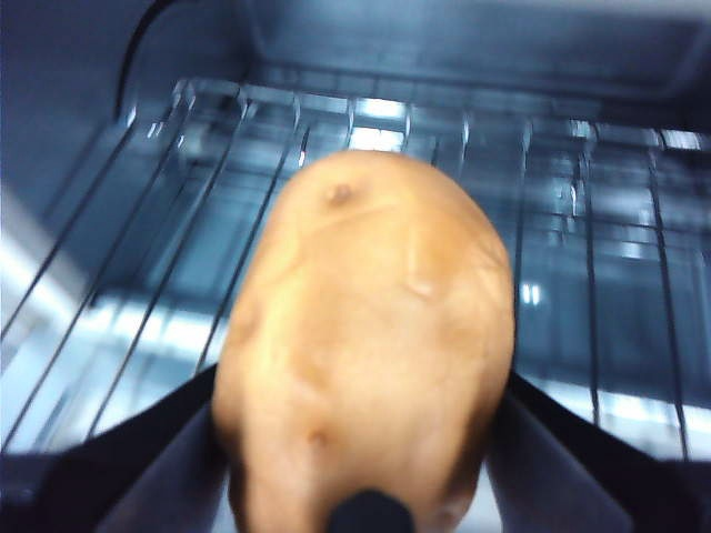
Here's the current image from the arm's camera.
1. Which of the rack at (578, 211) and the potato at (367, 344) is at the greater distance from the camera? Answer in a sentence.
Between the rack at (578, 211) and the potato at (367, 344), the one lying at greater depth is the rack.
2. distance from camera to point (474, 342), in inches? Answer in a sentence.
The distance from the camera to point (474, 342) is 3.4 inches.
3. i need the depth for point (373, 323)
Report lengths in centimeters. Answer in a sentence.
The range from the camera to point (373, 323) is 8.0 centimeters.
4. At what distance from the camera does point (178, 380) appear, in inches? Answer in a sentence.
The estimated depth of point (178, 380) from the camera is 8.4 inches.
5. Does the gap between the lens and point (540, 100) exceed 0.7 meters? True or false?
false
